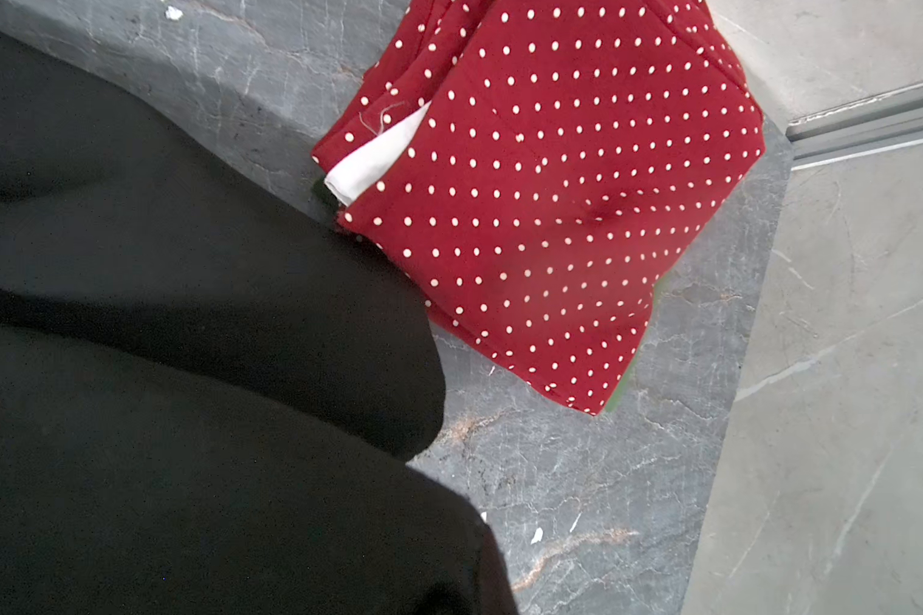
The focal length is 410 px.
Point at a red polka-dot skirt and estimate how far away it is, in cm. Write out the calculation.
Pixel: (586, 142)
Opposite edges: (394, 37), (701, 229)
Span in the image = √((701 - 394)² + (229 - 37)²) = 362 px
Physical span ≈ 19.2 cm
Distance from the camera = focal length × physical span / span in the image = 410 × 19.2 / 362 = 21.7 cm
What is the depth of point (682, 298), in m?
0.331
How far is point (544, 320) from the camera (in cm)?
20.6
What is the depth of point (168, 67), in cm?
17.0
